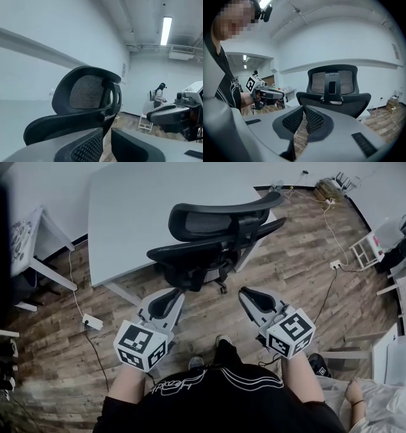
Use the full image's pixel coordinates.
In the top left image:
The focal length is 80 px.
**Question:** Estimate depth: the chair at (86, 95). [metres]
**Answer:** 0.280 m

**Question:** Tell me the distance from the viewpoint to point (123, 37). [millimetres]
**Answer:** 2759 mm

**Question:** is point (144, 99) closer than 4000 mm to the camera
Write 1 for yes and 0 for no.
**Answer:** 1

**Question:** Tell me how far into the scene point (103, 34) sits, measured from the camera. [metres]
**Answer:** 1.839 m

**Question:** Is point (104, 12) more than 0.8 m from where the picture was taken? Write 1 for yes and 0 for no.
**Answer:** 1

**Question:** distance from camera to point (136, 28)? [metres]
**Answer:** 2.368 m

